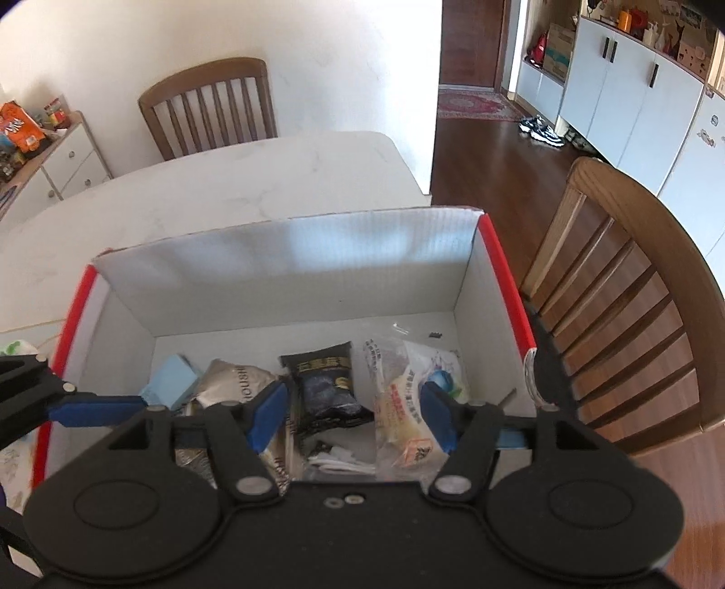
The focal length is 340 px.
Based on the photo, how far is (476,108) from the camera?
2.078 metres

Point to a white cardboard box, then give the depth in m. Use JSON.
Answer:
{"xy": [281, 290], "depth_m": 0.241}

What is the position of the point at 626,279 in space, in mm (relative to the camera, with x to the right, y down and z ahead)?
(1171, -136, 1109)

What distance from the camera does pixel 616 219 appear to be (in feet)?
1.276

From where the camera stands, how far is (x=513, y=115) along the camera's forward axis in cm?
204.3

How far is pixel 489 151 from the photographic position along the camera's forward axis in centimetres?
175.0

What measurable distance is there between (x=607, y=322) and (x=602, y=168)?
25.9 cm

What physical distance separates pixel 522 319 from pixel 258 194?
1.117ft

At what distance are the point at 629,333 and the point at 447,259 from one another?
42.8 centimetres

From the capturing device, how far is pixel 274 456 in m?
0.184

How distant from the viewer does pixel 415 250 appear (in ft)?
0.709

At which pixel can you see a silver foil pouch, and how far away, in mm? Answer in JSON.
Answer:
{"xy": [236, 376], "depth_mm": 199}

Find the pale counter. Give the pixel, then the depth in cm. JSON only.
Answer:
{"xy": [227, 181], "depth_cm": 40.6}

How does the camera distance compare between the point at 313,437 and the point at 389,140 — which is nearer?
the point at 313,437

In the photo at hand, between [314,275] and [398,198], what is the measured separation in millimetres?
184

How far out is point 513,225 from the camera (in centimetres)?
140.3

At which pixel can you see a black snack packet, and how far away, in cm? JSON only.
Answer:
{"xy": [326, 389], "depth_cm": 21.1}

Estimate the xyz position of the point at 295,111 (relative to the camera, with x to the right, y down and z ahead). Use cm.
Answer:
(-20.7, -68.1, 99.7)

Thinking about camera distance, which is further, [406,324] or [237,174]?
[237,174]

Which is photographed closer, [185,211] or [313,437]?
[313,437]

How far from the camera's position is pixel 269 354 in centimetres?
26.5

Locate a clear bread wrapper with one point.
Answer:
(408, 407)
